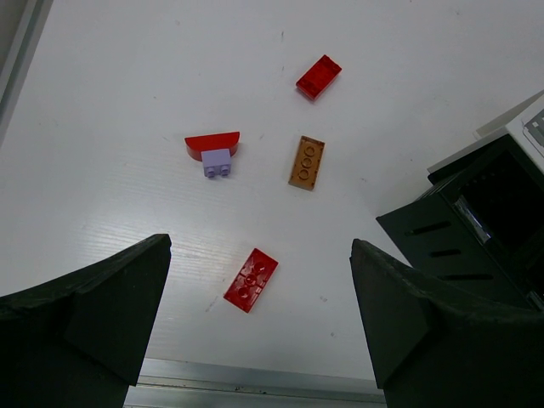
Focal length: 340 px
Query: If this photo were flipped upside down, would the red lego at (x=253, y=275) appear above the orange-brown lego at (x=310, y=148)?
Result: yes
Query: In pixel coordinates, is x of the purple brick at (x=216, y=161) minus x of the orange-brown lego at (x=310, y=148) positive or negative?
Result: negative
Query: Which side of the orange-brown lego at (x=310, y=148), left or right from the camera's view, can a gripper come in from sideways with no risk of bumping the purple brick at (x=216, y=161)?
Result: right
